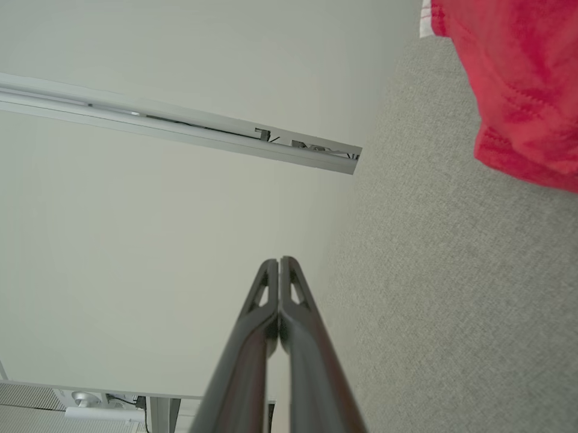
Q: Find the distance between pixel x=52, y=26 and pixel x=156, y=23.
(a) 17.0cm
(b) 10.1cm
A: (a)
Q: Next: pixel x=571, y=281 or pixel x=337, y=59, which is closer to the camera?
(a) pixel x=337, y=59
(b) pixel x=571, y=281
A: (b)
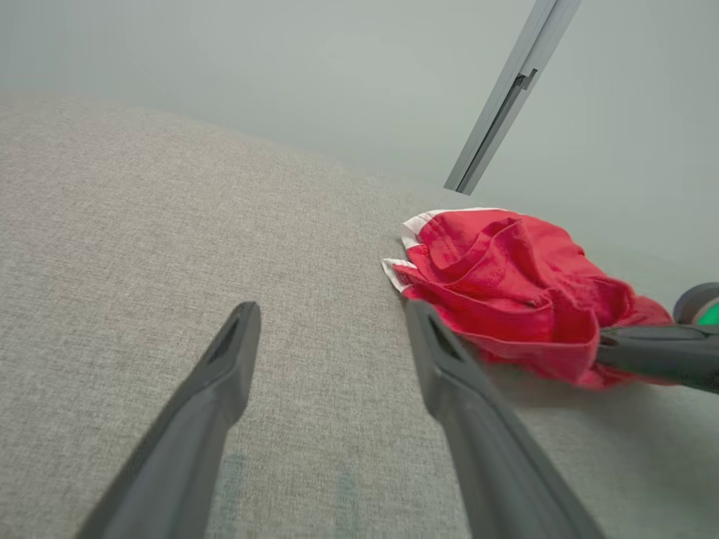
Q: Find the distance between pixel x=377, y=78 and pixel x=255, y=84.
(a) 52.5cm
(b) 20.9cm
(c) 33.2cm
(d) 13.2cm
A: (b)
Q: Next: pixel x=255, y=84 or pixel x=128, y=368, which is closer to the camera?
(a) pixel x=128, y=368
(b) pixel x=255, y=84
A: (a)
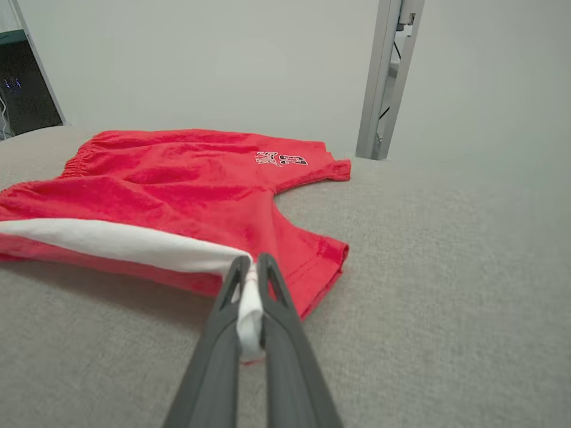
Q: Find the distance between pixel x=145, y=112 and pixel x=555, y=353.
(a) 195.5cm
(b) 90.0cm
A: (b)
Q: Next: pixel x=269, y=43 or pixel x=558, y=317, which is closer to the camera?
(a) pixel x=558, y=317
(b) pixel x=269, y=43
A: (a)
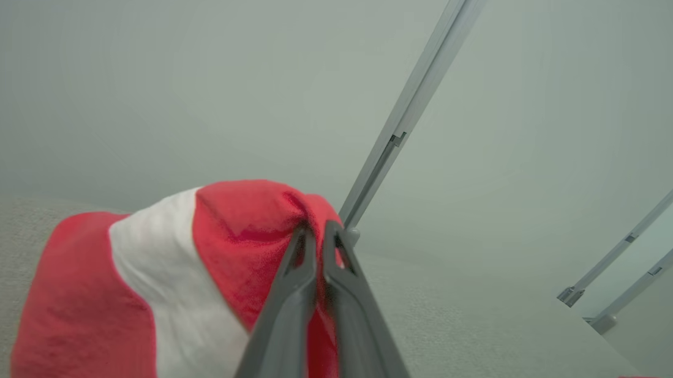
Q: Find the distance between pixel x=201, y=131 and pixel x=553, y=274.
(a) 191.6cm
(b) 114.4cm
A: (b)
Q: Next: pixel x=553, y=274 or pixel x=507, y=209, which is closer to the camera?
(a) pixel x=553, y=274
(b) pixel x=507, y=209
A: (b)
